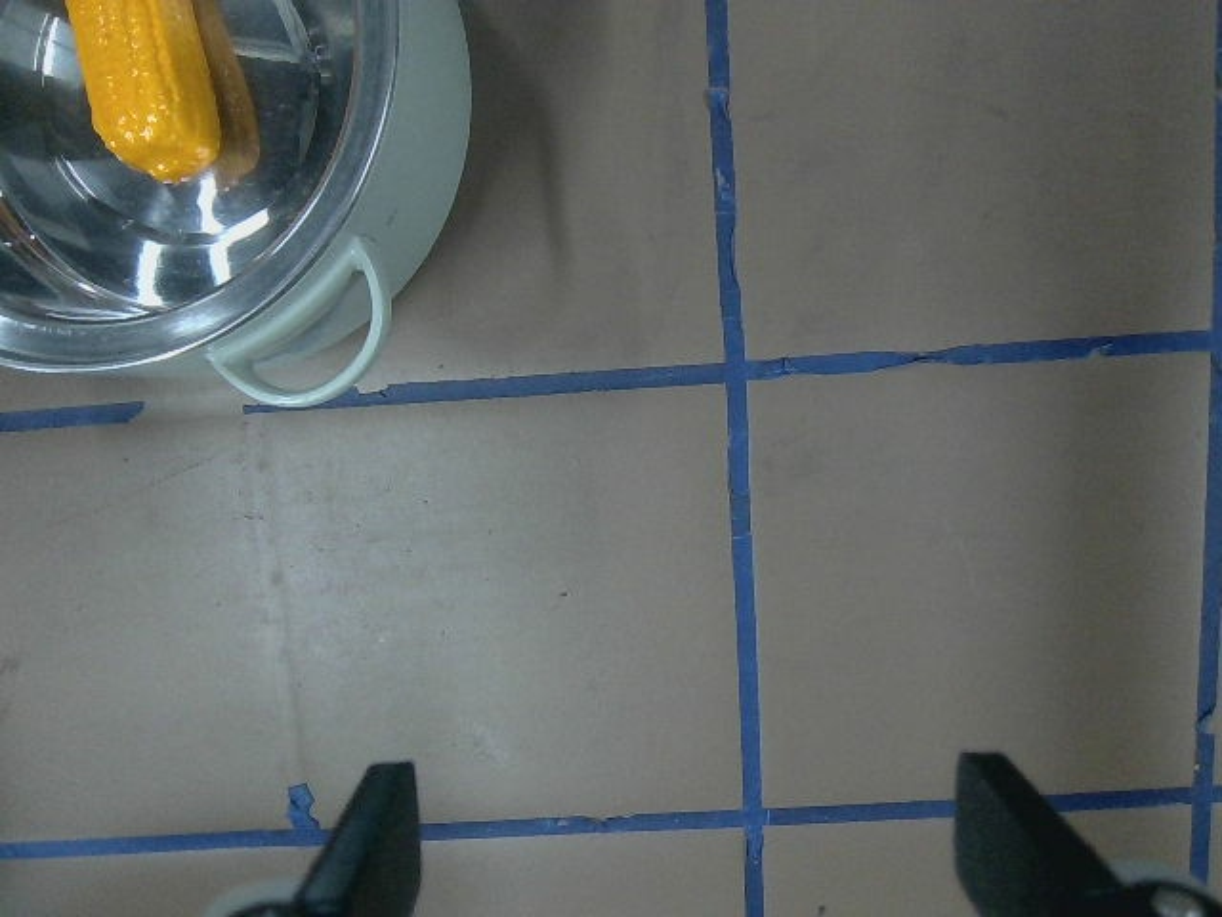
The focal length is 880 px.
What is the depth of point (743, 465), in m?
0.444
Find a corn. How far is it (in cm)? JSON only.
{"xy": [149, 94], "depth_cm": 33.8}
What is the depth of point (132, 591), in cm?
46.4
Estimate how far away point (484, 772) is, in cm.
47.2
